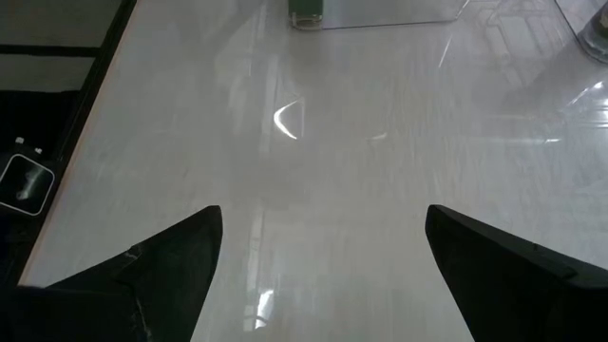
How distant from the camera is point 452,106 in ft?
1.086

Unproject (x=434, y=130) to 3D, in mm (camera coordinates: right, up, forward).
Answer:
(138, 42, 317)

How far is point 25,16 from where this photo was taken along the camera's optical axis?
0.401 m

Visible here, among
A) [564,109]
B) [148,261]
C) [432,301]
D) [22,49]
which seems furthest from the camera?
[22,49]

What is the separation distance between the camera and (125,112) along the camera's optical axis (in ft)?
1.080

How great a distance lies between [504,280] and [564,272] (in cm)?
1.3

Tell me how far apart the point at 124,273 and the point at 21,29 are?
19.65 inches

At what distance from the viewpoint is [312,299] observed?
0.243 meters

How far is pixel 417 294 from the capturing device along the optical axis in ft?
0.803

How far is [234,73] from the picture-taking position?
0.355 metres

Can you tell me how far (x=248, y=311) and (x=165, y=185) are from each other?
0.137m

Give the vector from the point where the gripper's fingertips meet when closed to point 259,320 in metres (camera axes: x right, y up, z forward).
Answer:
(-0.042, -0.096, 0.127)

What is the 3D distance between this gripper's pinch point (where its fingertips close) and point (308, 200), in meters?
0.173

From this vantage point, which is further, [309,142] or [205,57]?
[205,57]

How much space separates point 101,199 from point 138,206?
0.037 m

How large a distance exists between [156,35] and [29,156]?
0.686 feet

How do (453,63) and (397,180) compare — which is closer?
(397,180)

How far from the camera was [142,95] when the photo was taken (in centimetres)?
34.1

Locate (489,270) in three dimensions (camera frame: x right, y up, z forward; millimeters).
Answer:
(48, -25, 77)

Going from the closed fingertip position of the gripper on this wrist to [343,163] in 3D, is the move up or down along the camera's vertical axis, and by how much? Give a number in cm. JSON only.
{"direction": "up", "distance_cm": 2.6}

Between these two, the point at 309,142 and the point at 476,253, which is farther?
the point at 309,142

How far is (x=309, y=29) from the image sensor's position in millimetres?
390

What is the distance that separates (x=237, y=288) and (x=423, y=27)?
376 mm

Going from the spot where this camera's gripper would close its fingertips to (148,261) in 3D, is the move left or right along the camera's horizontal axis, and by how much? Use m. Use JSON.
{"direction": "left", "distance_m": 0.044}

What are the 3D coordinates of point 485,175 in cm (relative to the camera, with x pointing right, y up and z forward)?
(17.7, -0.4, 29.3)

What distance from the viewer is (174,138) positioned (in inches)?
12.36

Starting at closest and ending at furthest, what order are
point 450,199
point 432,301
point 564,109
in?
point 432,301
point 450,199
point 564,109
